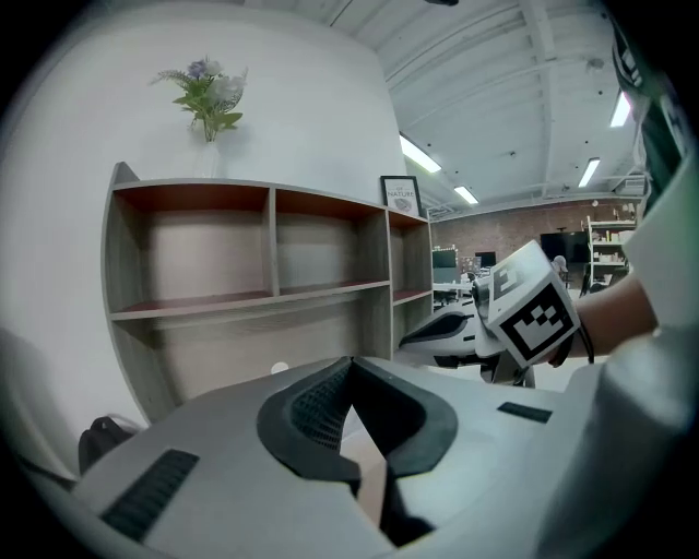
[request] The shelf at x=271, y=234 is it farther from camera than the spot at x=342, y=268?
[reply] no
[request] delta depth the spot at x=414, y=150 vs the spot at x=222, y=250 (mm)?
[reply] approx. 1355 millimetres
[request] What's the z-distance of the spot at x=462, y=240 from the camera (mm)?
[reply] approx. 4770 millimetres
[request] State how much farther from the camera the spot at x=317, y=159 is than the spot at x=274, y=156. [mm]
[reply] approx. 81 millimetres
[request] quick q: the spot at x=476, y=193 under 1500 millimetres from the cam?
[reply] no
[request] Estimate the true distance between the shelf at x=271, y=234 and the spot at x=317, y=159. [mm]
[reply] approx. 370 millimetres
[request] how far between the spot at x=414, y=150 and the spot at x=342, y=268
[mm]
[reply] approx. 2130 millimetres
